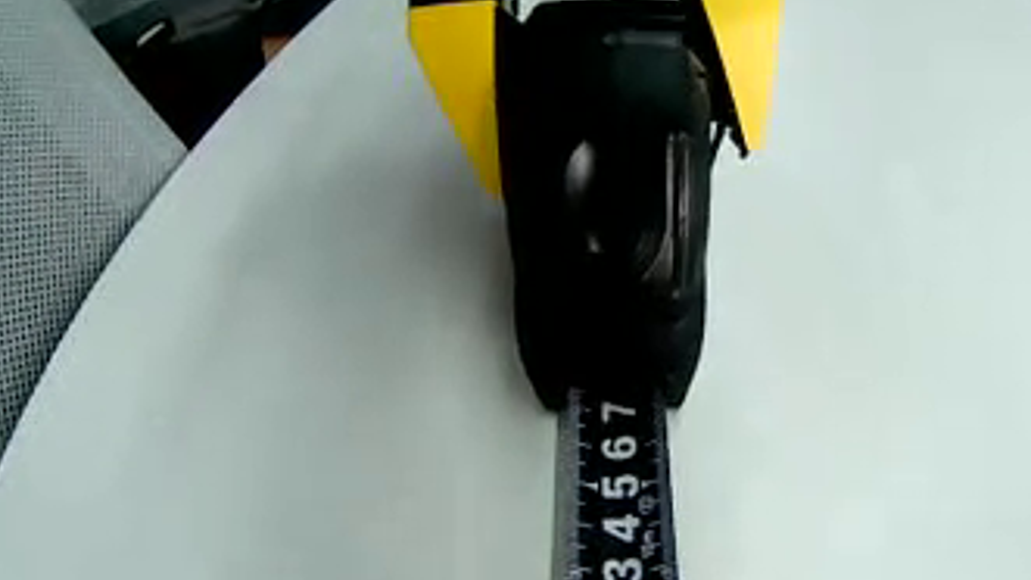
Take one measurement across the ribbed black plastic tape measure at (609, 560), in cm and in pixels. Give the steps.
Real size ≈ 2.3 cm
Endpoints: (560, 563), (675, 558)
Apparent size = √((675 − 560)² + (563 − 558)²) = 115 px
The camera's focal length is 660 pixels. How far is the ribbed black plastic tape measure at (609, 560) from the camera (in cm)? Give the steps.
Distance = focal length × real size ÷ apparent size = 660 × 2.3 ÷ 115 = 13.2 cm
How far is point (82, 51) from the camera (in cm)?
22.1
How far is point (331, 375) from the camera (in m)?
0.182
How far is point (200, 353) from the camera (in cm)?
19.0
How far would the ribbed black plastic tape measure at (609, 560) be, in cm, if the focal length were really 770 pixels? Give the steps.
Distance = focal length × real size ÷ apparent size = 770 × 2.3 ÷ 115 = 15.4 cm
